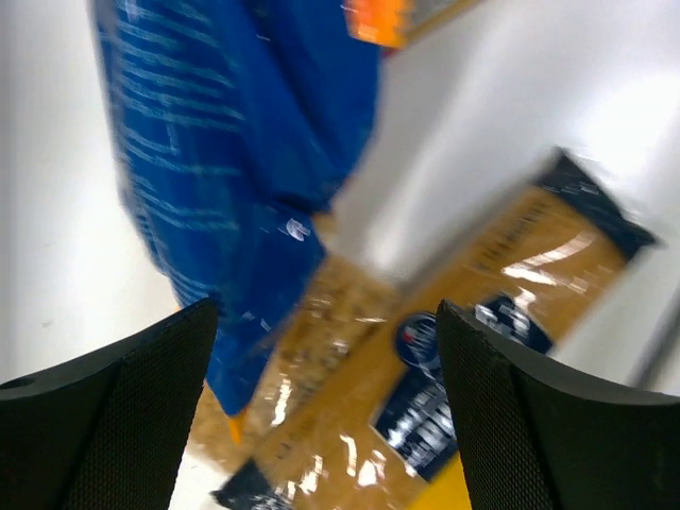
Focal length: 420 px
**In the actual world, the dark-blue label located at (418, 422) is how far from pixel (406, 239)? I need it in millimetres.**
My estimate is 116 millimetres.

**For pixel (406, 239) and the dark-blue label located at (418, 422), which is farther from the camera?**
That's pixel (406, 239).

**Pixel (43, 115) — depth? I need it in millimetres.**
320 millimetres or so.

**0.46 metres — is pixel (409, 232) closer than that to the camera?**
Yes

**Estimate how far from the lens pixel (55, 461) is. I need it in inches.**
Somewhere near 2.6 inches.

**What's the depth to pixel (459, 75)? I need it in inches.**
It's 10.7 inches away.

